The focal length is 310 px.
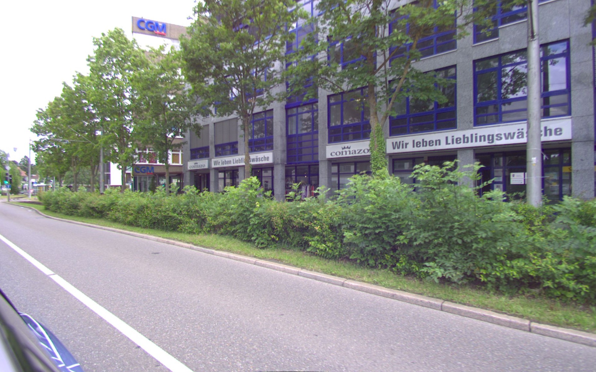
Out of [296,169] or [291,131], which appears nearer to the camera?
[291,131]

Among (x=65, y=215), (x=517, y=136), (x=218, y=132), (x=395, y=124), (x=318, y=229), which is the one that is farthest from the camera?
(x=218, y=132)

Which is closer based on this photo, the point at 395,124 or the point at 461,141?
the point at 461,141

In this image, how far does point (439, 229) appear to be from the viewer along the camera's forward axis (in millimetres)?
4757

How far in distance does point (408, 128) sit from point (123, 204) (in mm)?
13045

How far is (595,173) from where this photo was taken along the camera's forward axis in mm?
10667

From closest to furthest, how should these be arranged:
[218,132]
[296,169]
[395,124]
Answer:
[395,124] < [296,169] < [218,132]

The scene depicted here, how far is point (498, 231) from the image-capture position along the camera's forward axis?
168 inches

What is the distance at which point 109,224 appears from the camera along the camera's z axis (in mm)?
13000

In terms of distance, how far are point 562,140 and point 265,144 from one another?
15.7m

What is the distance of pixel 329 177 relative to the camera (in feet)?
59.5

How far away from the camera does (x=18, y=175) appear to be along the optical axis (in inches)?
2960

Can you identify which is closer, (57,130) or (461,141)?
(461,141)

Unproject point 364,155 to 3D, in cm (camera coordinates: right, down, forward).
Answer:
(371, -150, 1622)

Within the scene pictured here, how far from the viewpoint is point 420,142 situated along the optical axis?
46.9 feet

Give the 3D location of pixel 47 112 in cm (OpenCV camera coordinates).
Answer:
(-2873, -816, 3611)

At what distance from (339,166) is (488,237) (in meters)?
16.3

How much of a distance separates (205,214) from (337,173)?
13075 mm

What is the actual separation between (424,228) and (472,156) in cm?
1004

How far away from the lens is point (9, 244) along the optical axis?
872 centimetres

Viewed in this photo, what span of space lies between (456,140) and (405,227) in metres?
9.96

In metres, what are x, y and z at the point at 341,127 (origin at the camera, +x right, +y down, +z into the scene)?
(2.73, -3.13, 17.46)

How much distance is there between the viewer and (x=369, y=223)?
216 inches
